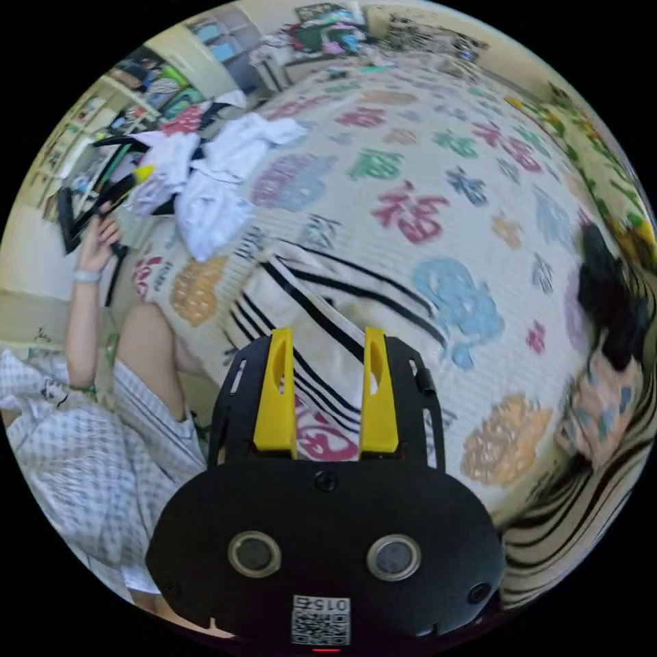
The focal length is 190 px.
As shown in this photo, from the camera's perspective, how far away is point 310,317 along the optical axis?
0.25 m

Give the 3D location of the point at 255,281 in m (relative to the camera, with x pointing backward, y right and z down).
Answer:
(-0.276, -0.115, -0.080)

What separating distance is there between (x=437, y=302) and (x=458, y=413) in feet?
0.50

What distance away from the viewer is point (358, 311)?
0.793ft

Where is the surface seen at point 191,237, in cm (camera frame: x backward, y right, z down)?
(-30.6, -28.5, -19.8)

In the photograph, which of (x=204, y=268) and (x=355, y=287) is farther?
(x=204, y=268)

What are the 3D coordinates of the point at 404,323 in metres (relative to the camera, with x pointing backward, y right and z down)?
(-0.229, 0.092, -0.013)

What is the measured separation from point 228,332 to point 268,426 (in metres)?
0.27

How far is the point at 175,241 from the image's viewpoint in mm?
383

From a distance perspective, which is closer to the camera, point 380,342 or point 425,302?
point 380,342

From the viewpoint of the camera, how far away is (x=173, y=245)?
15.05 inches

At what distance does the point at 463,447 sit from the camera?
207 mm

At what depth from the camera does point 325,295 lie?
0.830 ft

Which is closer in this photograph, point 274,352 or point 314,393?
point 274,352

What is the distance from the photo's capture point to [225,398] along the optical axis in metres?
0.07

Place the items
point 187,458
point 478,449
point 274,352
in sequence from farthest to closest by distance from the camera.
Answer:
1. point 187,458
2. point 478,449
3. point 274,352

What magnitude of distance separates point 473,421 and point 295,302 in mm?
301

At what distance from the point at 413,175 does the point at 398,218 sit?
10.5 cm

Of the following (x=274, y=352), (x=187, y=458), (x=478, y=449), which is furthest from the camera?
(x=187, y=458)

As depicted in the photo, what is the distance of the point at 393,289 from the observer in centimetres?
23.7

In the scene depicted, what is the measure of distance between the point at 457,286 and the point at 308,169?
1.127 ft

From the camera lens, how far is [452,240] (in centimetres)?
22.6

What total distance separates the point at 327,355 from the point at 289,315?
3.02 inches
